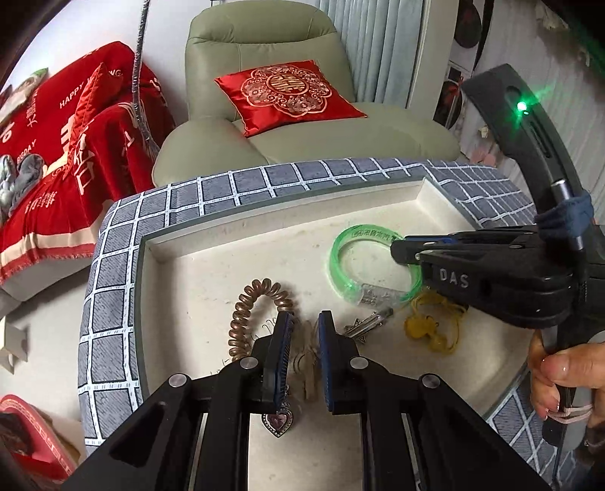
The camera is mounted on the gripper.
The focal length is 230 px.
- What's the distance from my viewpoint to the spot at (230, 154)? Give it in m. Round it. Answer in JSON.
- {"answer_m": 0.44}
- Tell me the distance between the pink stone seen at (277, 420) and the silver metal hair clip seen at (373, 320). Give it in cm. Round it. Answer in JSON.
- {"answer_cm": 9}
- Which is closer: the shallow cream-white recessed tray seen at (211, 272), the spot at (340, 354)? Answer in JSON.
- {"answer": "spot at (340, 354)"}
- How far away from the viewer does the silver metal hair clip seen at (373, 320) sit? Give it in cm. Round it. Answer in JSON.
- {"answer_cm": 15}
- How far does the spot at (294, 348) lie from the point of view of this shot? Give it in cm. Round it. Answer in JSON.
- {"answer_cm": 14}
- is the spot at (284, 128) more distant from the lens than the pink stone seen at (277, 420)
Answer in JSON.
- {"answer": true}
